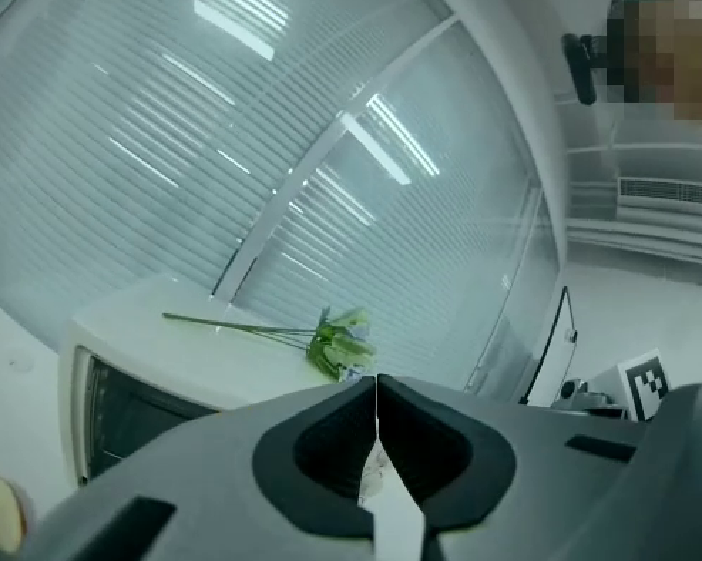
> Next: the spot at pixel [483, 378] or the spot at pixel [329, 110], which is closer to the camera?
the spot at pixel [329, 110]
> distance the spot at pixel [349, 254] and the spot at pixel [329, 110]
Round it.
13 inches
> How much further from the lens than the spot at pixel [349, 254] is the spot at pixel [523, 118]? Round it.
11 inches
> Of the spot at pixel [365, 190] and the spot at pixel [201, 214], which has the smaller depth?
the spot at pixel [201, 214]
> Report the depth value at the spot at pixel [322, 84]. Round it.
15 inches
